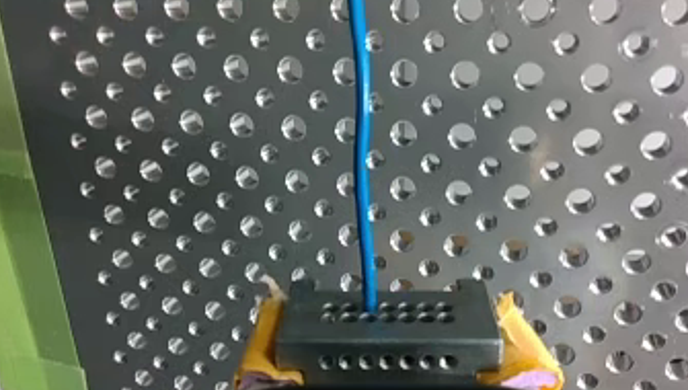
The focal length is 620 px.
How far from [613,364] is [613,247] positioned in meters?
0.048

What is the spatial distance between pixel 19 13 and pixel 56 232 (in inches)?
3.49

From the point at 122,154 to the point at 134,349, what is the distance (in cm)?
9.2

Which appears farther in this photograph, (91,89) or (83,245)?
(83,245)

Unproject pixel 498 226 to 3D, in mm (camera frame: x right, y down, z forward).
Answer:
(54, 11, 214)

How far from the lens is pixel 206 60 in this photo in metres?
0.225

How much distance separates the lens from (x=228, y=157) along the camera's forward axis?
0.235m

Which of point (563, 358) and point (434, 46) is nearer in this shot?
point (434, 46)

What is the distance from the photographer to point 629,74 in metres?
0.186

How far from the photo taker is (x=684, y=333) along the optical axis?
0.679 ft

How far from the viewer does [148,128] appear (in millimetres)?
241

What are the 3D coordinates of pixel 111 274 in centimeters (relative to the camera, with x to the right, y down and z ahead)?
(-9.9, 3.4, 27.0)

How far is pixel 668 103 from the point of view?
0.186 meters

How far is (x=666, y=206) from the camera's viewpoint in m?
0.195

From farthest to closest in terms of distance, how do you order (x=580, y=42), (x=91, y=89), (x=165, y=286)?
1. (x=165, y=286)
2. (x=91, y=89)
3. (x=580, y=42)

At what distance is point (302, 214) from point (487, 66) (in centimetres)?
8.6

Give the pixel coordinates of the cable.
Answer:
[362, 154]

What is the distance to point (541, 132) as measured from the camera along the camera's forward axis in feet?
0.654
